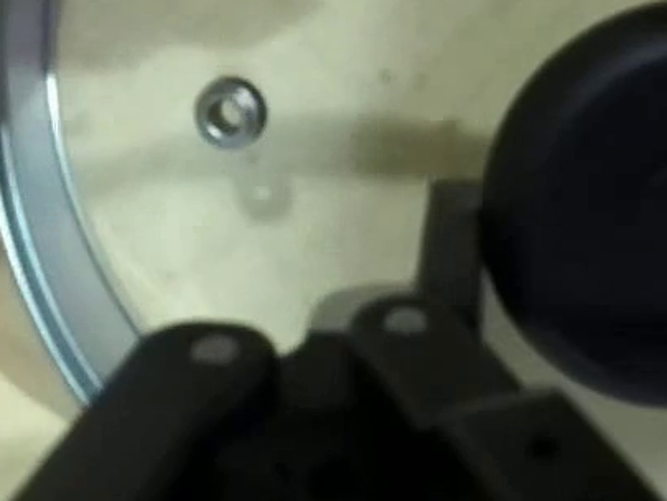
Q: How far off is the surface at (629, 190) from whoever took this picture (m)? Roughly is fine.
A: 0.14 meters
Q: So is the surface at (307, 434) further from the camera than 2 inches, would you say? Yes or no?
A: yes
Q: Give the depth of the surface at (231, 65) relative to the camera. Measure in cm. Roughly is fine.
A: 24 centimeters
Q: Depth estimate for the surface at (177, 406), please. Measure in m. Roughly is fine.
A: 0.11 meters
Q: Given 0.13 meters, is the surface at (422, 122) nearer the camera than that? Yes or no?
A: no
